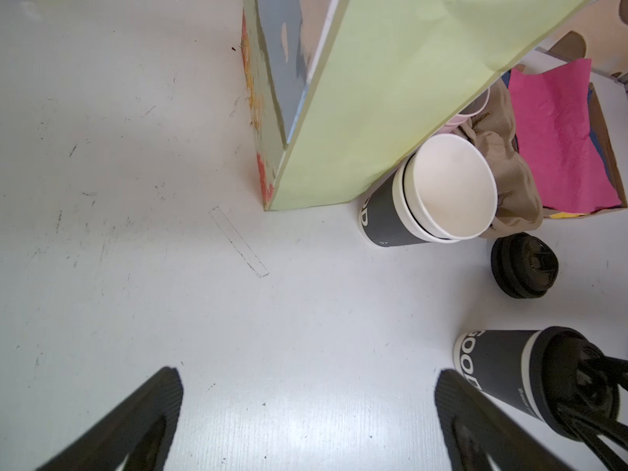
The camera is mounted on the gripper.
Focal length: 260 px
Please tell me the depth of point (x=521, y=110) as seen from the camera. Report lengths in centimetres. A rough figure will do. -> 39 centimetres
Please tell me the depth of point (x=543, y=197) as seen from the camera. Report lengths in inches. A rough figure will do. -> 15 inches
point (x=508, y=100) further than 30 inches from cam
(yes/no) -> No
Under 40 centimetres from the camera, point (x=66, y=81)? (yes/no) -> Yes
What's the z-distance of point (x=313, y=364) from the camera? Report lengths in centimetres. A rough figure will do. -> 28 centimetres
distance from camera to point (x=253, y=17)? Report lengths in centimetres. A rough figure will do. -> 21 centimetres
